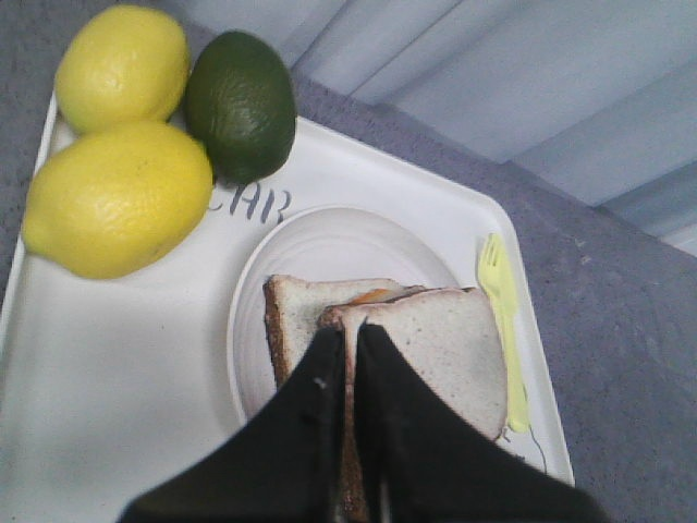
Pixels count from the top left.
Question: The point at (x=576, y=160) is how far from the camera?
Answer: The camera is 61.8 cm from the point at (x=576, y=160).

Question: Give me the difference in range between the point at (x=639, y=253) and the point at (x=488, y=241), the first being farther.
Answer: 22.2 cm behind.

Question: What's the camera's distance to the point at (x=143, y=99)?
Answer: Somewhere near 24.7 cm.

